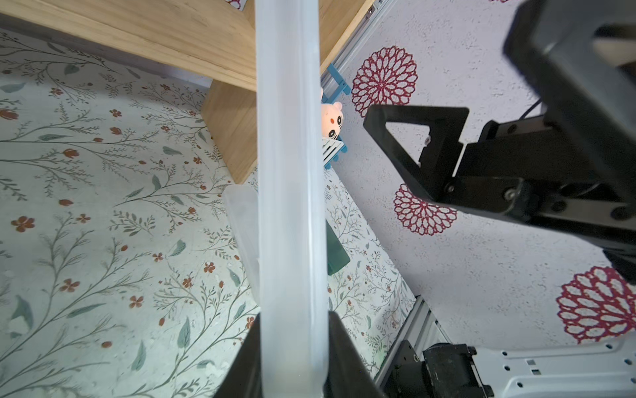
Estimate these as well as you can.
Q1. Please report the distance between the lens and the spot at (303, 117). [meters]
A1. around 0.065 meters

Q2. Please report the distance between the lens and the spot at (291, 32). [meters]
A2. around 0.067 meters

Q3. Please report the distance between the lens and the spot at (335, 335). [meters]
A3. around 0.073 meters

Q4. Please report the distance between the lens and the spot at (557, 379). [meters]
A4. around 0.280 meters

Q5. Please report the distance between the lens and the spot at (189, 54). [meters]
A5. around 0.218 meters

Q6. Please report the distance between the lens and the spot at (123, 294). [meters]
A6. around 0.251 meters

